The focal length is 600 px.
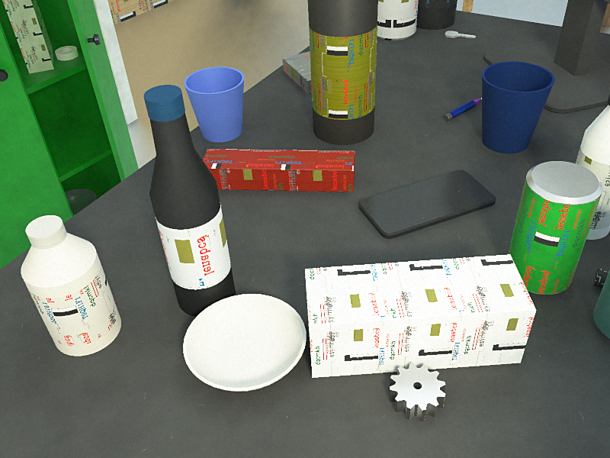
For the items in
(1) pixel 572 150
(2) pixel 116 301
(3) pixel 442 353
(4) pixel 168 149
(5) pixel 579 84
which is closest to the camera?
(4) pixel 168 149

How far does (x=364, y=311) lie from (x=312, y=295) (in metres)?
0.048

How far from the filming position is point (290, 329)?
0.565m

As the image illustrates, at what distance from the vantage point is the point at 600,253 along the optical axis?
64.4 cm

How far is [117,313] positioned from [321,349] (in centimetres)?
21.3

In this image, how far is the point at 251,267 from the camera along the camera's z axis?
652 mm

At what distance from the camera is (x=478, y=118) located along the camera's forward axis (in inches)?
34.29

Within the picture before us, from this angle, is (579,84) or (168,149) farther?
(579,84)

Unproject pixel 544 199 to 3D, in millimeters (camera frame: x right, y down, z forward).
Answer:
(214, -26, 532)

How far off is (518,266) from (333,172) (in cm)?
24.8

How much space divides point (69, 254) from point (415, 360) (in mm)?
316

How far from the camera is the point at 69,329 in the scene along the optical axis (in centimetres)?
54.4

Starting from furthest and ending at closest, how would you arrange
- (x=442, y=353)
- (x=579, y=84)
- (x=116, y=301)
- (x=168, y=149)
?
(x=579, y=84), (x=116, y=301), (x=442, y=353), (x=168, y=149)

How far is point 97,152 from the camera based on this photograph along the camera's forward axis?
1891 mm

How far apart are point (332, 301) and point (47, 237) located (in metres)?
0.244

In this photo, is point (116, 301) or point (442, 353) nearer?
point (442, 353)

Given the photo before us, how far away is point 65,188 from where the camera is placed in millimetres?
2204

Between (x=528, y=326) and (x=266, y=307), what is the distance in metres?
0.240

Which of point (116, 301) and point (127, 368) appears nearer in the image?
point (127, 368)

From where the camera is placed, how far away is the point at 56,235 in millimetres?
503

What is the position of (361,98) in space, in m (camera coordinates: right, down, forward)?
(0.076, -0.173, 0.794)

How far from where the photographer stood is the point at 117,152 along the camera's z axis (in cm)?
166.6

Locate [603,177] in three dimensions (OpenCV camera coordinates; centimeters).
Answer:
(30.5, -5.3, 60.9)
